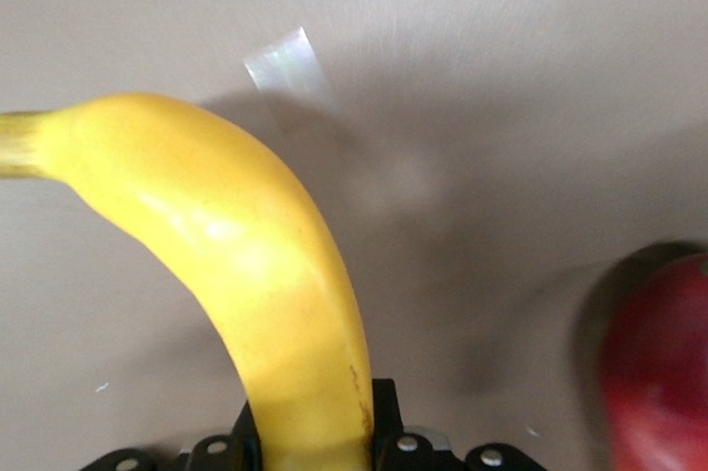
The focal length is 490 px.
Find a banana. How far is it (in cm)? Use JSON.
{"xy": [172, 173], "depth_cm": 10.5}
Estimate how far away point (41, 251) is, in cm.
20.0
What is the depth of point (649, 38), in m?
0.16
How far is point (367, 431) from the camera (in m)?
0.12
